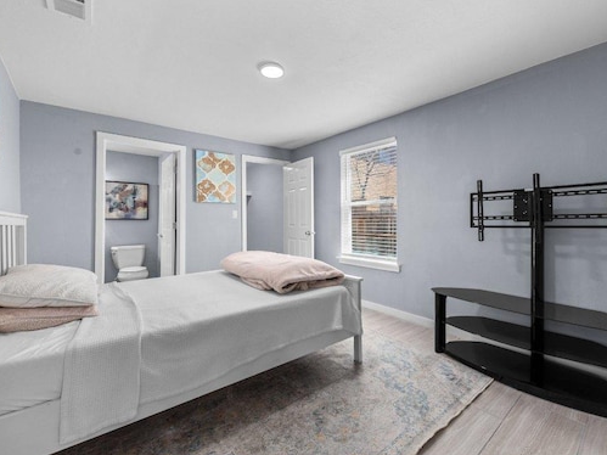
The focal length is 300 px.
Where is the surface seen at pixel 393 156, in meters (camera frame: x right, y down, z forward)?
(1.08, -0.86, 3.56)

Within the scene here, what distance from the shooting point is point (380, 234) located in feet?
12.4

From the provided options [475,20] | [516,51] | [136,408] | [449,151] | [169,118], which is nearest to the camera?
[136,408]

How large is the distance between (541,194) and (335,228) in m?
2.48

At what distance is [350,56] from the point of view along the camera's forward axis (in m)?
2.22

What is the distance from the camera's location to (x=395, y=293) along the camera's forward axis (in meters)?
3.47

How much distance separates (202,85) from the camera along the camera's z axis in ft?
8.84

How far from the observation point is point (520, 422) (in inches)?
66.0

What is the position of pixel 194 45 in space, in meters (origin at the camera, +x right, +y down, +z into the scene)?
(-0.77, -1.28, 2.08)

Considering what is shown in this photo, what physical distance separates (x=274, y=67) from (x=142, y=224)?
3.92 m

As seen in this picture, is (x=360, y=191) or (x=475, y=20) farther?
(x=360, y=191)

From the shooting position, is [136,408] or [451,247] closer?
[136,408]

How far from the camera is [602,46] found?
6.61 feet

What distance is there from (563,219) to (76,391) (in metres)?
3.07

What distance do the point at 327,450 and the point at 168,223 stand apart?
143 inches

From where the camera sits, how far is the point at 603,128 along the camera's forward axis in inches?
79.4

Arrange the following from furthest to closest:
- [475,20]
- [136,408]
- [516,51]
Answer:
[516,51]
[475,20]
[136,408]

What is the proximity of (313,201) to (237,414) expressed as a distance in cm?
307

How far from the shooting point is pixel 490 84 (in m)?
2.60

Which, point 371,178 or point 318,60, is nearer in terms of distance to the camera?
point 318,60

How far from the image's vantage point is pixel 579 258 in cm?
213

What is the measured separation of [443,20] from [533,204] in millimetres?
1396

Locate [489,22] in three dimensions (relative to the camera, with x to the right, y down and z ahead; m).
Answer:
(1.16, -1.28, 1.82)
